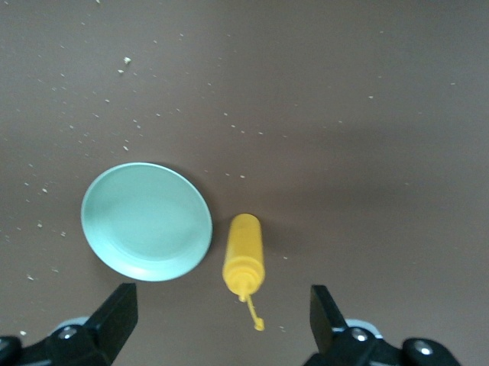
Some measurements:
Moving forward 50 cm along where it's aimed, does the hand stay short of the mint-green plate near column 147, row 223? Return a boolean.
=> False
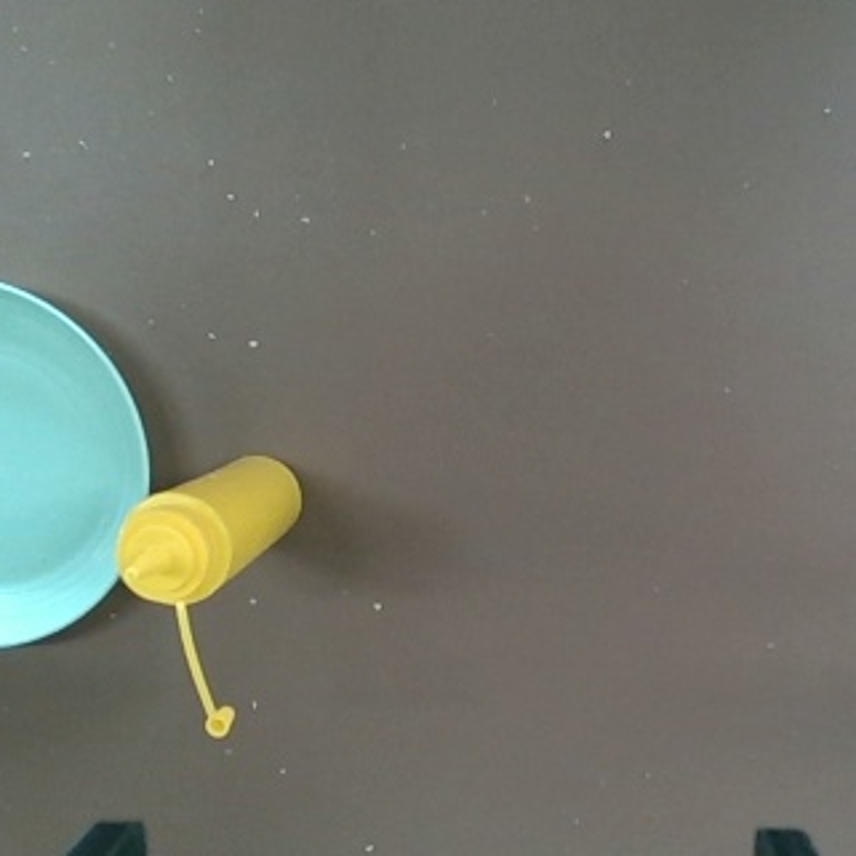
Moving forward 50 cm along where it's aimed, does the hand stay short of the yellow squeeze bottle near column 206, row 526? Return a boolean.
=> False
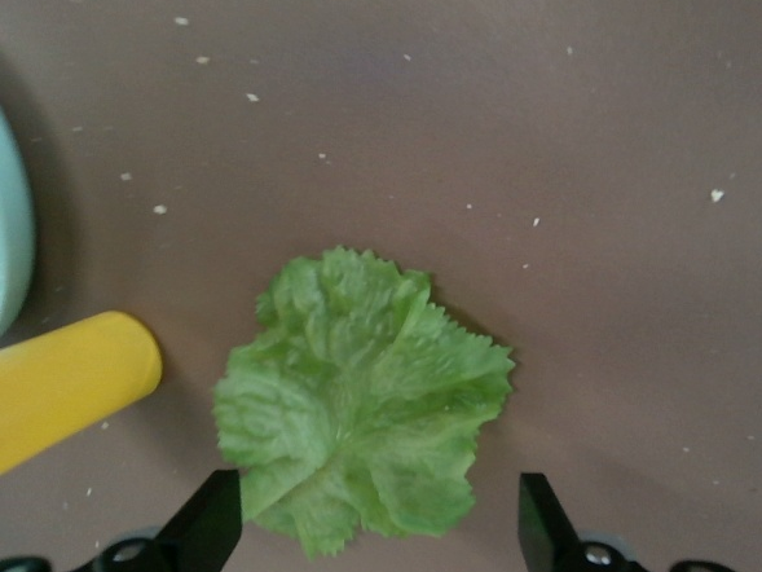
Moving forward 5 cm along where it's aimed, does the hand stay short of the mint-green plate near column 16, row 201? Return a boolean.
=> True
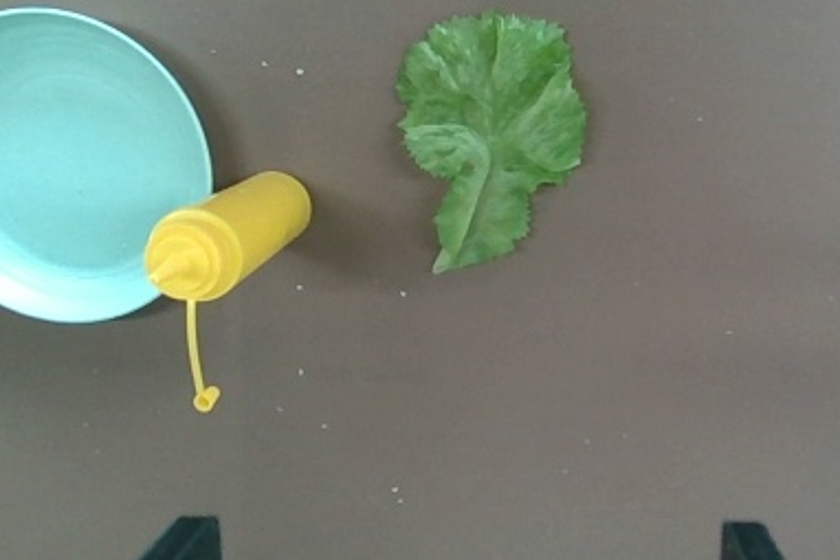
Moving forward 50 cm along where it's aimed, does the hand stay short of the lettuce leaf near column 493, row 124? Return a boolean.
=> False
